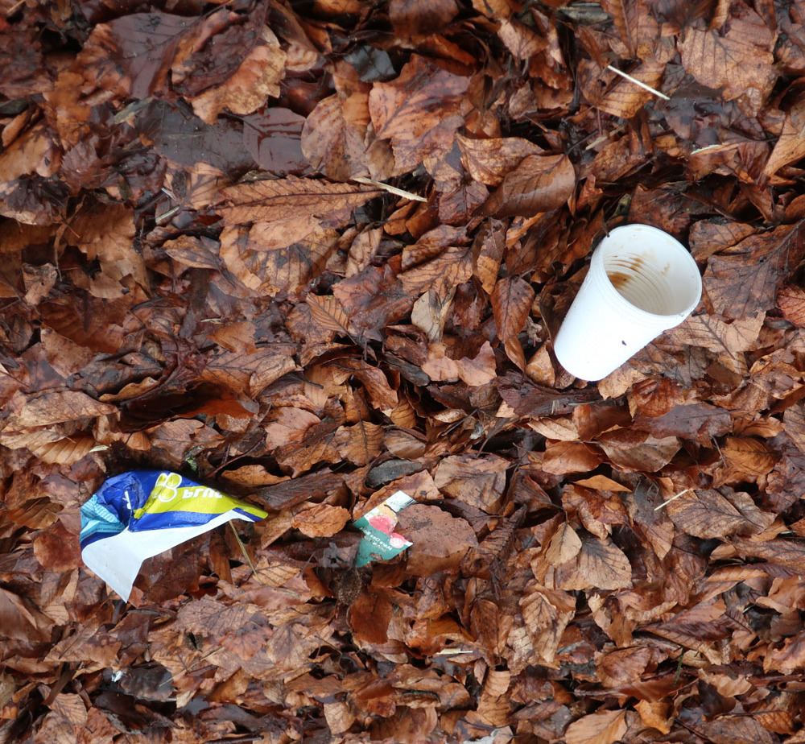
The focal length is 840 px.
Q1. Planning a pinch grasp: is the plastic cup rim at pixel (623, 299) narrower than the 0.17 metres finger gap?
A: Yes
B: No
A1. A

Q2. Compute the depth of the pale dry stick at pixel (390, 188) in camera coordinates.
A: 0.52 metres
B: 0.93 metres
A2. A

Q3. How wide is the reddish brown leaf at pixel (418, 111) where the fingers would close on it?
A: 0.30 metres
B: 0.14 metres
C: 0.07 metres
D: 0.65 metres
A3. C

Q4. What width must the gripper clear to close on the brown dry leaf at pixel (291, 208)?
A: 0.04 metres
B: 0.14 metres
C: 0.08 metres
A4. A

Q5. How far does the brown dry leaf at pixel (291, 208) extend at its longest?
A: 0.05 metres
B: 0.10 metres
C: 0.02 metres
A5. B

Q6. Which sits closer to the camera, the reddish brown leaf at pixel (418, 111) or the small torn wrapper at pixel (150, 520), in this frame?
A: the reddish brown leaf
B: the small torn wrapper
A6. A

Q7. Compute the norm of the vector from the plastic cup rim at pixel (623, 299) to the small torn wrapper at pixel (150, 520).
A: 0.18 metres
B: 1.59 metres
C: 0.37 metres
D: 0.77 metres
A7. C

